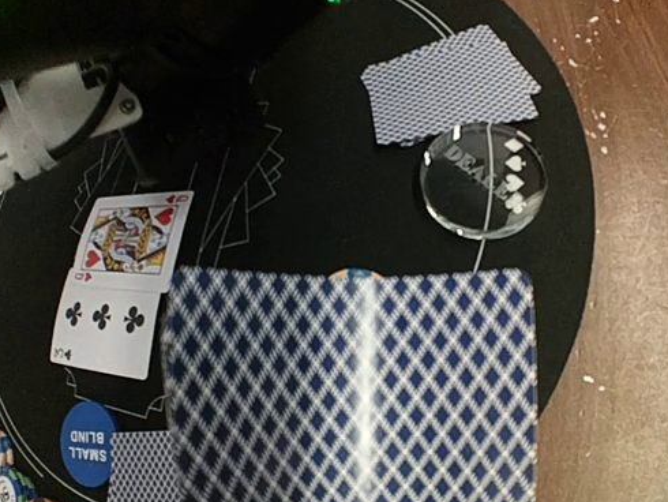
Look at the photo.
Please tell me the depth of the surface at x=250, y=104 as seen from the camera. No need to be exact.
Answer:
20 centimetres from the camera.
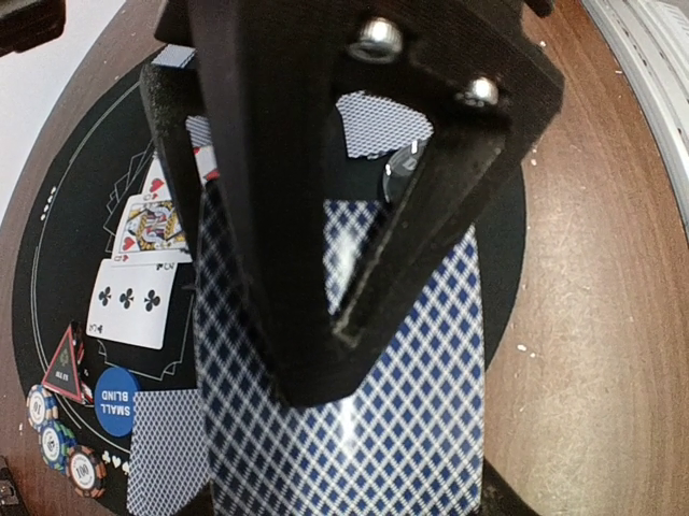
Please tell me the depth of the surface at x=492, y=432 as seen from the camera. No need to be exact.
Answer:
16 centimetres from the camera.
